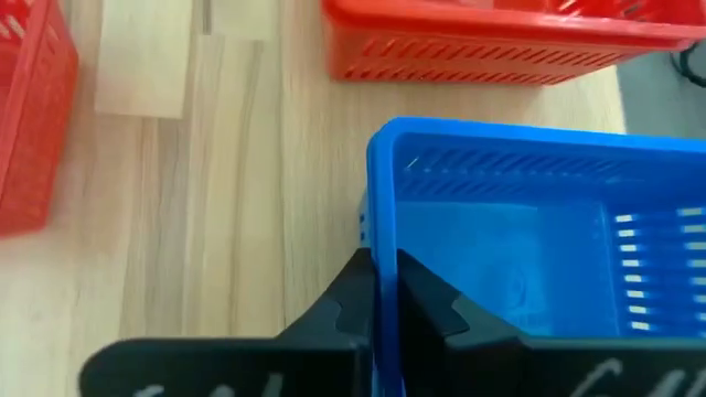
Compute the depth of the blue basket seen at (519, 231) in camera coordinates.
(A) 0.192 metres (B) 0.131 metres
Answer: A
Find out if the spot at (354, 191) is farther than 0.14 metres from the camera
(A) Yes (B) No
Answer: A
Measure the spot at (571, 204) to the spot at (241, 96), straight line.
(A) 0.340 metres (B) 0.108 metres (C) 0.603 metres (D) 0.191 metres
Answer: D
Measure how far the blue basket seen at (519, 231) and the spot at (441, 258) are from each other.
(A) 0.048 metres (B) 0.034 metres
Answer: A
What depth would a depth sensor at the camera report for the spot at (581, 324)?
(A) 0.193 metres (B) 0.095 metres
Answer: A
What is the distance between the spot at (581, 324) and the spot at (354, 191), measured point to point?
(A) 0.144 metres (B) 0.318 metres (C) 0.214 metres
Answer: A
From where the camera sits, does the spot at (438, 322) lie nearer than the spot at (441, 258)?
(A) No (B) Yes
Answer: B
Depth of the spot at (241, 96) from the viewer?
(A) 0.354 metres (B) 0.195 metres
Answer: B
